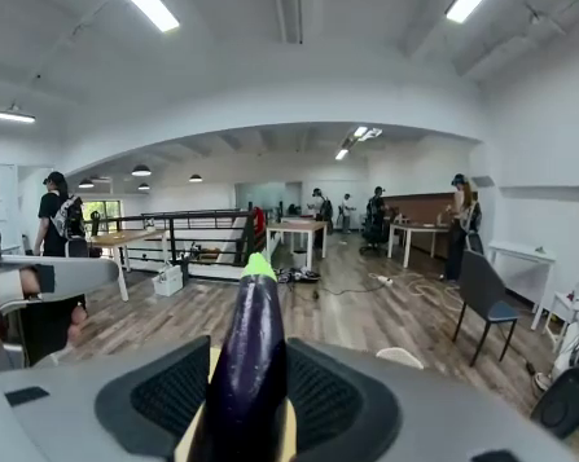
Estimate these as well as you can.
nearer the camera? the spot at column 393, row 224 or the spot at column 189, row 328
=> the spot at column 189, row 328
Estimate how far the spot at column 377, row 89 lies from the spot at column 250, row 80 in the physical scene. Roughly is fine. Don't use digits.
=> one hundred seventy-eight centimetres
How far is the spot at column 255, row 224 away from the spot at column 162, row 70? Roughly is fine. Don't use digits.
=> three hundred fourteen centimetres
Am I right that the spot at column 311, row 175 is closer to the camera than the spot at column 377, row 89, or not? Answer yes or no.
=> no
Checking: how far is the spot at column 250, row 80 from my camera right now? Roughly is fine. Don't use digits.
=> two hundred forty-one centimetres
